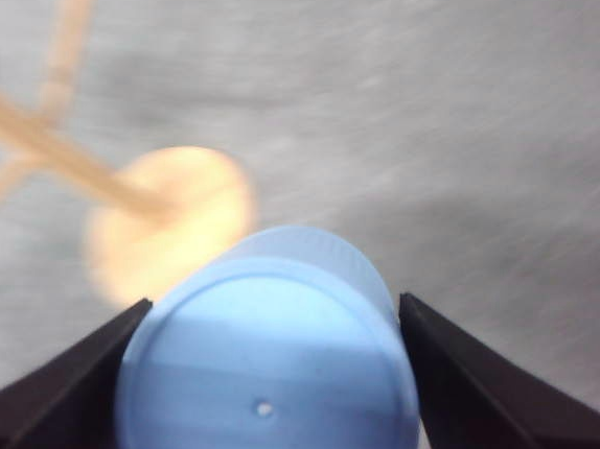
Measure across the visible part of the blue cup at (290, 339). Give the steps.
True span ≈ 5.0 cm
Opposite edges: (132, 339), (401, 339)
Apparent span = 401 − 132 = 269 px
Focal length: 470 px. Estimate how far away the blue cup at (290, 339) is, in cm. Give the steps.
Distance = focal length × true span / apparent span = 470 × 5.0 / 269 = 8.7 cm
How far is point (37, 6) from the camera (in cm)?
67.5
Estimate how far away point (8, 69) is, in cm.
63.9
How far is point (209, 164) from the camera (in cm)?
40.7
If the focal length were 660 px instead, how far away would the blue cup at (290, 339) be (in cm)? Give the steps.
Distance = focal length × true span / apparent span = 660 × 5.0 / 269 = 12.3 cm
